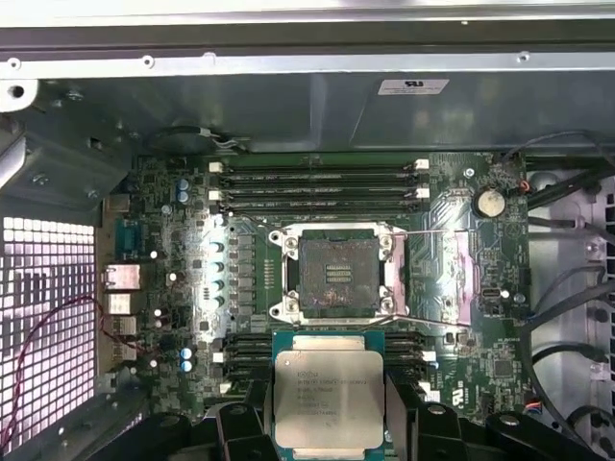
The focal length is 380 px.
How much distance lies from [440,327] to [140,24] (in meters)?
0.26

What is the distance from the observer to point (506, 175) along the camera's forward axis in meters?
0.29

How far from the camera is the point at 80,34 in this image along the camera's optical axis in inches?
5.47

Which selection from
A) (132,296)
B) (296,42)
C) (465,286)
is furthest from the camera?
(465,286)

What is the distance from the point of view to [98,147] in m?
0.21

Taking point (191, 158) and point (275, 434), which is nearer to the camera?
point (275, 434)

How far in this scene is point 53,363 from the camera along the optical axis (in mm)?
208

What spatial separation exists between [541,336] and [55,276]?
34.1cm

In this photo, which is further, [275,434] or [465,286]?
[465,286]

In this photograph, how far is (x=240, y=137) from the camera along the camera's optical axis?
0.873ft

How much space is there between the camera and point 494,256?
0.29m

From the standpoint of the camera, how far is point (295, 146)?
28.5 centimetres

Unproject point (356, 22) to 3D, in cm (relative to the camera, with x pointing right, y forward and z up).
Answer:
(1.8, 13.9, 7.8)

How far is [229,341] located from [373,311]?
0.11 m

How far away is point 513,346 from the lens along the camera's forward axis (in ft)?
0.93

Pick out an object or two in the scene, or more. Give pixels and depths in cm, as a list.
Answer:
- cpu (327,399): 14.4 cm
- socket (336,274): 28.3 cm

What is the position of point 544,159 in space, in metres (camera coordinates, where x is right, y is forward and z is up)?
(0.190, 0.301, 0.060)

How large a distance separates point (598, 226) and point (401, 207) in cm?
16.0
